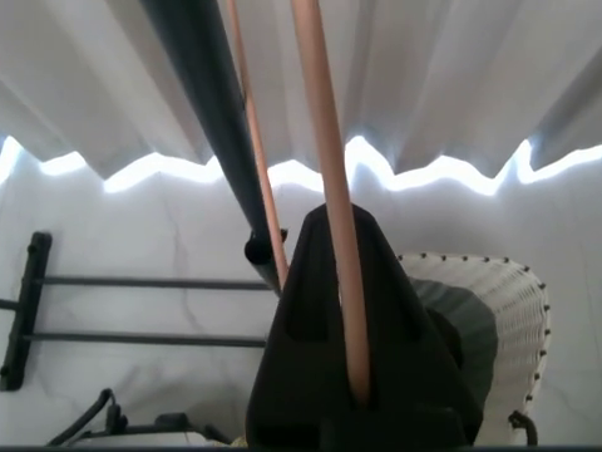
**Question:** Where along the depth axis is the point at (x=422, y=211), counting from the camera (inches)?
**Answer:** The camera is 43.5 inches from the point at (x=422, y=211).

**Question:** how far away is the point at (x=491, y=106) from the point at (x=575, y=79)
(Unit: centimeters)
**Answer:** That's roughly 16.3 centimeters.

